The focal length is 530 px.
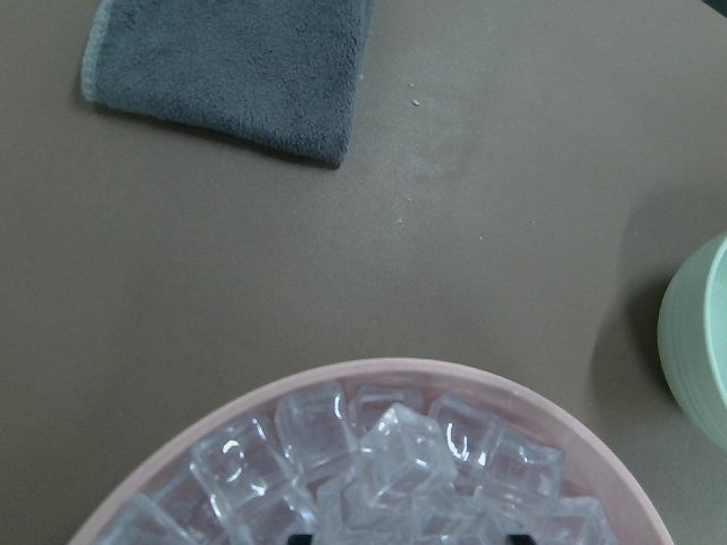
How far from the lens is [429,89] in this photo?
11.45 inches

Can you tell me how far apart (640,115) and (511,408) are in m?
0.248

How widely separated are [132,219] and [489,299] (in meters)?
0.178

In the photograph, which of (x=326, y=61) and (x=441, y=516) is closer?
(x=441, y=516)

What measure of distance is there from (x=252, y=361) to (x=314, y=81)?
0.139m

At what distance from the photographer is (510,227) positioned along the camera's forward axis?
11.36 inches

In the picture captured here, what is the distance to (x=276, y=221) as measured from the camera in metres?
0.252

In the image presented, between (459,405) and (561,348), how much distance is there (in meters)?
0.132

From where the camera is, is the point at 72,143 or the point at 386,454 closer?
the point at 386,454

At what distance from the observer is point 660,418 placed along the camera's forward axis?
291 mm

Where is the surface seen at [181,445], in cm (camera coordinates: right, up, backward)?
(-5.1, -4.9, -14.6)

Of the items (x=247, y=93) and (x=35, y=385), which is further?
(x=247, y=93)

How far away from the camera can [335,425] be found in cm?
16.4

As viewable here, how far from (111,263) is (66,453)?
0.079 m

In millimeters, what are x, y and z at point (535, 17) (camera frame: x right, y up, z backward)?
(105, 156, -322)

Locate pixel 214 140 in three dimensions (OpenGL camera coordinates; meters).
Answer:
(-0.072, 0.063, -0.251)

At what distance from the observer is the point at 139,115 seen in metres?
0.244

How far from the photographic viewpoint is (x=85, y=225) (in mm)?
228

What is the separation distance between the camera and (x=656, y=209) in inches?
12.59

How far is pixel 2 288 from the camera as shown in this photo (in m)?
0.215

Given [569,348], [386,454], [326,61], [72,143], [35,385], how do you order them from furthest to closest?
[569,348], [326,61], [72,143], [35,385], [386,454]

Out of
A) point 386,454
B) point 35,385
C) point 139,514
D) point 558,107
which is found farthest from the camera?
point 558,107

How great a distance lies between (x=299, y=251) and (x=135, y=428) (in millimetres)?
104
